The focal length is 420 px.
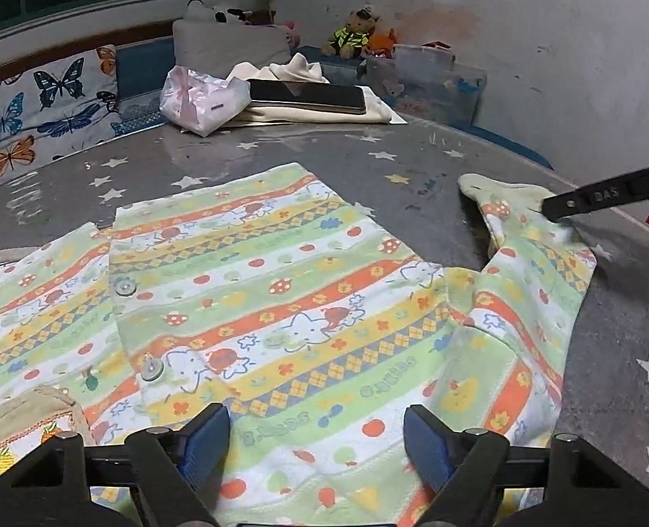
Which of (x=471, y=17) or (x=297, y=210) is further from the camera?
(x=471, y=17)

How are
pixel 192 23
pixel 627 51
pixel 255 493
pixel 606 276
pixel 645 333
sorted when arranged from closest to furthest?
pixel 255 493 < pixel 645 333 < pixel 606 276 < pixel 627 51 < pixel 192 23

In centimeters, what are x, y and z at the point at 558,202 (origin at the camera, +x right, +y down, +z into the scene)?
(16.8, -4.8, 26.6)

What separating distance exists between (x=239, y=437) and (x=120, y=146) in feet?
1.430

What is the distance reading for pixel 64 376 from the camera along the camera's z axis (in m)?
0.177

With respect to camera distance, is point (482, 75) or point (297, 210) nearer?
point (297, 210)

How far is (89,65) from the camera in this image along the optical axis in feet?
4.544

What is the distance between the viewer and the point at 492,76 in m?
1.477

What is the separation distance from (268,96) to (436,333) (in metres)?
0.430

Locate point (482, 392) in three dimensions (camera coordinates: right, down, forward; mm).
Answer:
(62, 49, 149)

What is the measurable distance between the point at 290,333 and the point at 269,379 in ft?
0.102

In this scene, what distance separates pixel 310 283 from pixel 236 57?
1.850m

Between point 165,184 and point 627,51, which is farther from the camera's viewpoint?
point 627,51

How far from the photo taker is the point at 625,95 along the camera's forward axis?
3.611 feet

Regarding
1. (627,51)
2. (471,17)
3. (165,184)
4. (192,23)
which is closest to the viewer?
(165,184)

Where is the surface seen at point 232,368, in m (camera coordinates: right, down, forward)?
(-0.042, 0.047, 0.182)

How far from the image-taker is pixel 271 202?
0.316 m

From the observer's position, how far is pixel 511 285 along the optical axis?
196 mm

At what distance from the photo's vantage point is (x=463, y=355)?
16.8 centimetres

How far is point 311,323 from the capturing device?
0.687ft

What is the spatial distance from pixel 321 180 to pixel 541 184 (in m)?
0.244

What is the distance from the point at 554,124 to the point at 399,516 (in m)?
1.630

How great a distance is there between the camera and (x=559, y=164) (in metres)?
1.406
